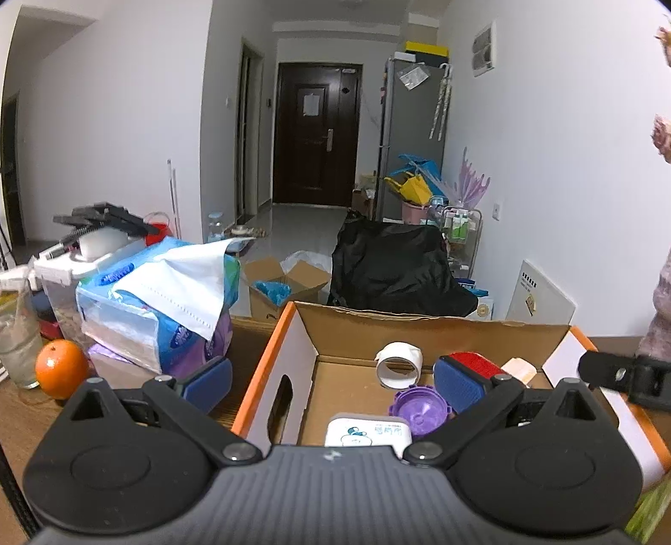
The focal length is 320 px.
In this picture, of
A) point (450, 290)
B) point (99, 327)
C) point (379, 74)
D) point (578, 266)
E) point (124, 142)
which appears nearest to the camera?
point (99, 327)

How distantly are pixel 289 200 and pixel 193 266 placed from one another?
4442mm

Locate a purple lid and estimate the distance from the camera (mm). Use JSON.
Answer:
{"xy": [420, 408], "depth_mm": 255}

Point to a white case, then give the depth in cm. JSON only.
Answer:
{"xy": [368, 431], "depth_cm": 20.1}

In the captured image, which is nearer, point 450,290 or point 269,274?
point 450,290

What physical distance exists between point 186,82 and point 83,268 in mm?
2458

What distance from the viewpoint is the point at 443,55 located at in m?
2.269

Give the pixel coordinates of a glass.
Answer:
(17, 337)

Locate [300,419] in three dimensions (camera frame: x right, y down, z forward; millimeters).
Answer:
(-30, 124, 249)

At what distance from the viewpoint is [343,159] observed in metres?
4.285

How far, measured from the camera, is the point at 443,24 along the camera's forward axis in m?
2.313

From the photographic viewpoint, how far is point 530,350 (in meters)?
0.311

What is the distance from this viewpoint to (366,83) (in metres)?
3.813

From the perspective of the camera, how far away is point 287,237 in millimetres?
3126

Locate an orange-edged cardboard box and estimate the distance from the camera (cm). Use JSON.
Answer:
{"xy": [289, 325], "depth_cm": 28.0}

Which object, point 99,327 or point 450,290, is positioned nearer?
point 99,327

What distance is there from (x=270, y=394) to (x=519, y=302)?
4.353 feet

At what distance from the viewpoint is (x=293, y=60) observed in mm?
3692

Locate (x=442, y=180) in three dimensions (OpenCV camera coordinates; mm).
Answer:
(925, -797, 2567)

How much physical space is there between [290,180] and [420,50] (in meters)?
2.642

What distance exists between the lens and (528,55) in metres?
1.043

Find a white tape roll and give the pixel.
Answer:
(399,363)
